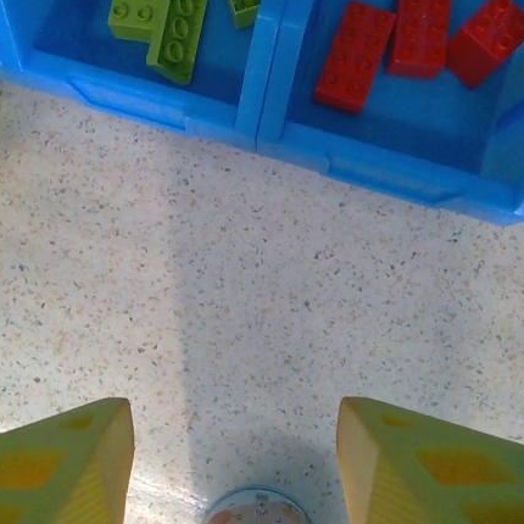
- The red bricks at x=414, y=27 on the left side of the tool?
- No
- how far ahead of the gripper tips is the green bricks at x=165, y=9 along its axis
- 25.8 centimeters
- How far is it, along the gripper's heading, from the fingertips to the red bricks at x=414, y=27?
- 25.2 centimeters
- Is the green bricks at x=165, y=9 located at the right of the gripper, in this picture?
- No
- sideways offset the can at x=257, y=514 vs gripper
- 1.5 centimeters to the right
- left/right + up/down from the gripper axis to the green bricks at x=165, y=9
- 4.1 centimeters to the left, 7.3 centimeters up
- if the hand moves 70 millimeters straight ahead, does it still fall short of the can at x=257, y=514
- Yes
